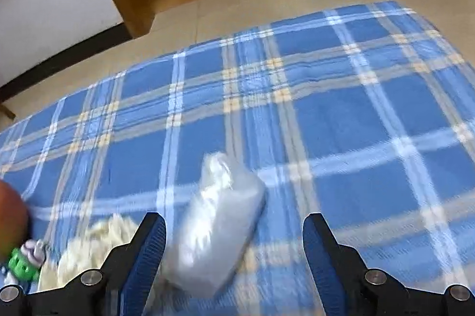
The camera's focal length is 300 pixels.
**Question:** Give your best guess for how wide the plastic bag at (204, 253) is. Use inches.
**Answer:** 1.3 in

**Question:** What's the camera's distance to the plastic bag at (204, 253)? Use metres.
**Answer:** 0.132 m

